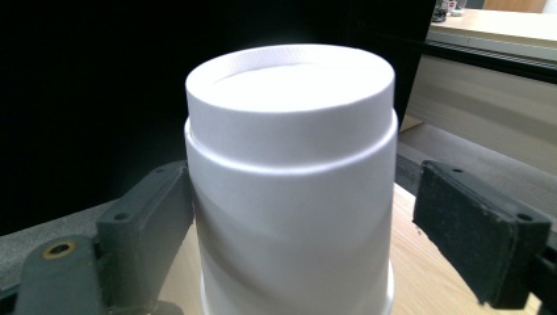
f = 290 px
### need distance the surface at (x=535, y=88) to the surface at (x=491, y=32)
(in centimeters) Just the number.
28.7

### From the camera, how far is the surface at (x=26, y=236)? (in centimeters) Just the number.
133.9

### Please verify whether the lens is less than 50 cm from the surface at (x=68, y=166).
Nope

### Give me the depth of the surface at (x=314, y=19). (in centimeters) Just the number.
113.4

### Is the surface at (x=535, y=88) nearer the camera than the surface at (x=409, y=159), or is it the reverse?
surface at (x=535, y=88)

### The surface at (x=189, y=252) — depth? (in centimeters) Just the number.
45.4

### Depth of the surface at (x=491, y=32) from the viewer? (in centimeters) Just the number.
118.2

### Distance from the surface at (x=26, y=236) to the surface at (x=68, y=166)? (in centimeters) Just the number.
57.1

